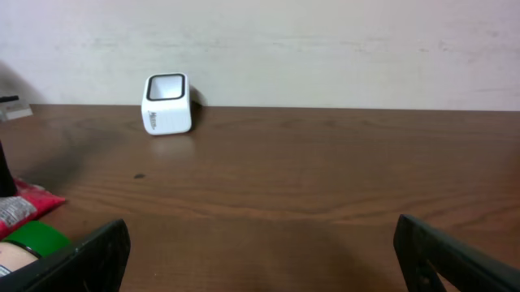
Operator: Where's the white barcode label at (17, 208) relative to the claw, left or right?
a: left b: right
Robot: a
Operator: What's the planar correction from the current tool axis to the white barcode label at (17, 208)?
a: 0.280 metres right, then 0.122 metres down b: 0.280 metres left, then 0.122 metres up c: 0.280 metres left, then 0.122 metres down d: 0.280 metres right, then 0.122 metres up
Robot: c
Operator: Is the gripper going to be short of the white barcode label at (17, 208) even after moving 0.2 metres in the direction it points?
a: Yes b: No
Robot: b
